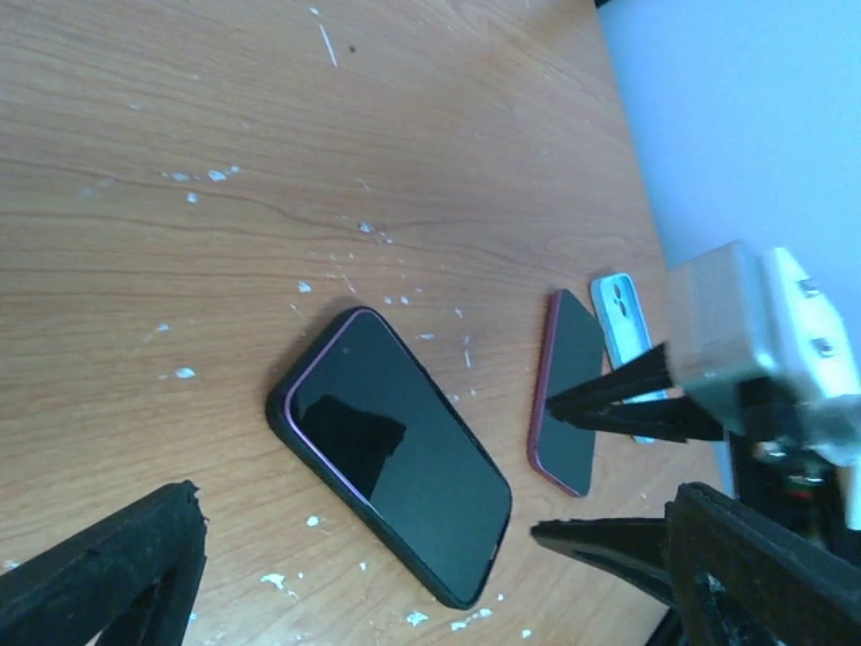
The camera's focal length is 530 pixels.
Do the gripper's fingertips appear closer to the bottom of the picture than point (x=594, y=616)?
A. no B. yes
A

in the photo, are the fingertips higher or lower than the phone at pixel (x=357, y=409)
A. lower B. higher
A

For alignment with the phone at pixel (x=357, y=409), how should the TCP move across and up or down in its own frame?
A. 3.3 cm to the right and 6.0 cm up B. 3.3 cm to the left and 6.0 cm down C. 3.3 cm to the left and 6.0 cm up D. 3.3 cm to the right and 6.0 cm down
B

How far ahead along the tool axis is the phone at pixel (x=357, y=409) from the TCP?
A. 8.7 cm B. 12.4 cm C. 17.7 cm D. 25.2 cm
B

